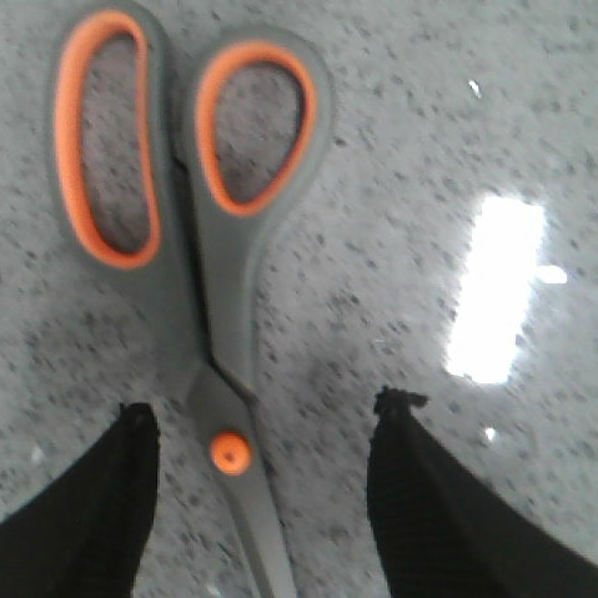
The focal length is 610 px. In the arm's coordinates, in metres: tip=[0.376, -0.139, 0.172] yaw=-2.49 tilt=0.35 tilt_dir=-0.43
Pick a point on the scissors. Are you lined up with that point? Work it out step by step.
Scissors: at (189, 284)
Where the gripper would land: (293, 385)
Gap right in the image ≈ -0.029 m
Gap up in the image ≈ 0.027 m
Image right, in the arm's axes = (cos(yaw), sin(yaw)) = (cos(-2.49), sin(-2.49)) = (-0.795, -0.606)
Image up, in the arm's axes = (-sin(yaw), cos(yaw)) = (0.606, -0.795)
Move = gap right × image right + gap up × image up = -0.029 × (-0.795, -0.606) + 0.027 × (0.606, -0.795) = (0.039, -0.004) m
Goal = tip + move = (0.376, -0.139) + (0.039, -0.004) = (0.415, -0.143) m
Distance to move = √(0.039² + (-0.004)²) = 0.039 m
Lined up (within 0.02 m)? 0.039 ≥ 0.02, so no
